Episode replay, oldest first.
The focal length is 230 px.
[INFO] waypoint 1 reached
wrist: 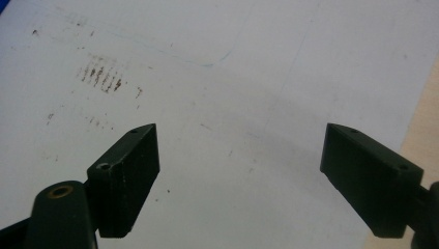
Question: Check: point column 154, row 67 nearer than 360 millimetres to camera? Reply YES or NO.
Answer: YES

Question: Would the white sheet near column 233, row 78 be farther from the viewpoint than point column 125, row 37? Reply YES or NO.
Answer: NO

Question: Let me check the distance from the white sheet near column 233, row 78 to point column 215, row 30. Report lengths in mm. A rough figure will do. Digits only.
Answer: 68

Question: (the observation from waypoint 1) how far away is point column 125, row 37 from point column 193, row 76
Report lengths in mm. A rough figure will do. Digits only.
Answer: 118

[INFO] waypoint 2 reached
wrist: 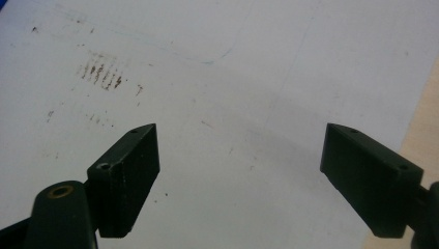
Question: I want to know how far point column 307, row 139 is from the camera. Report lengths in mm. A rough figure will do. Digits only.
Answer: 224

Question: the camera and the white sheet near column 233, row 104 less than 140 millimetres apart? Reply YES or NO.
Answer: NO

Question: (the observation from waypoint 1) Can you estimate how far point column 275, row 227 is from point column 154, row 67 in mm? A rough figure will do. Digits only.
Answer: 227

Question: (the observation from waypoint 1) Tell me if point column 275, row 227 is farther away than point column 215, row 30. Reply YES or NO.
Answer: NO

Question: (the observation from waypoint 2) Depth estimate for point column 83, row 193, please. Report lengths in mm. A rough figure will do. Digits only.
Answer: 62

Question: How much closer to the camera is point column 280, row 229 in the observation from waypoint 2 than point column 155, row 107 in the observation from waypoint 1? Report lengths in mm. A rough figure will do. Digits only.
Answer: 56

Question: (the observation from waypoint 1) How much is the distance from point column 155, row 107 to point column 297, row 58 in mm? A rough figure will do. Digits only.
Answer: 171

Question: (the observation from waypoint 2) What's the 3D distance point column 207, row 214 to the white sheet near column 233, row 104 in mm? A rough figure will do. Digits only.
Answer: 118

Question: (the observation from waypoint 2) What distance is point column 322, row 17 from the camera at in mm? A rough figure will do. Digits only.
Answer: 249

